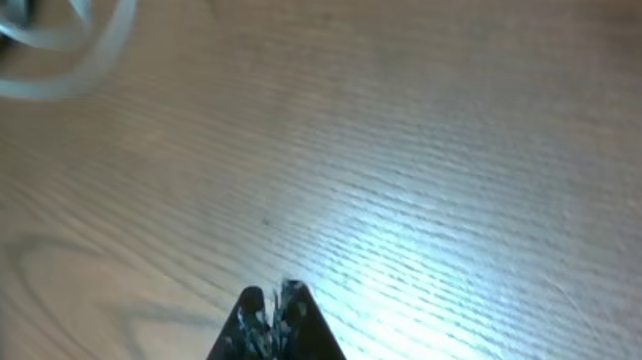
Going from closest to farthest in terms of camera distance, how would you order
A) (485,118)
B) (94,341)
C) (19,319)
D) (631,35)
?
(631,35) → (485,118) → (94,341) → (19,319)

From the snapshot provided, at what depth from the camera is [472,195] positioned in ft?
0.72

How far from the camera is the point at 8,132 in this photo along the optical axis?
1.126ft

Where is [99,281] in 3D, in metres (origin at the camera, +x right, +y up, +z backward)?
(-0.143, -0.066, -0.322)

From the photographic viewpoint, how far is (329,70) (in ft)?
0.78

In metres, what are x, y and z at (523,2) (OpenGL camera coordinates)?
(0.076, 0.068, -0.201)

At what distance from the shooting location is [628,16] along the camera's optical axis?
18.8 cm

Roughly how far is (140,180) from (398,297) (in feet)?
0.52

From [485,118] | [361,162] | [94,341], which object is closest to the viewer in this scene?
[485,118]

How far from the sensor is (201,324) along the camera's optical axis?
29.1 cm

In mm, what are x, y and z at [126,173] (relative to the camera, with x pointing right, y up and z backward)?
(-117, 4, -299)

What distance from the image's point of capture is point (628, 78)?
0.19 meters

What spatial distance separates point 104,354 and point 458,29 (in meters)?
0.29

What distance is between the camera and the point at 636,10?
0.19m

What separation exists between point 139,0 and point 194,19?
0.04m

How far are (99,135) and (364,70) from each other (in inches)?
6.86

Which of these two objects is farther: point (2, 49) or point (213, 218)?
point (2, 49)

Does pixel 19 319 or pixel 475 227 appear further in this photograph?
pixel 19 319

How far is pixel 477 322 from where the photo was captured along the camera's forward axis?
226mm

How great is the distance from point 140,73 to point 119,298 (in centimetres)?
14.2

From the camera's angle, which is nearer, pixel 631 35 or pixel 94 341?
pixel 631 35

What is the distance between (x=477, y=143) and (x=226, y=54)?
0.13 meters

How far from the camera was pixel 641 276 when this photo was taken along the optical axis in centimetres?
19.9
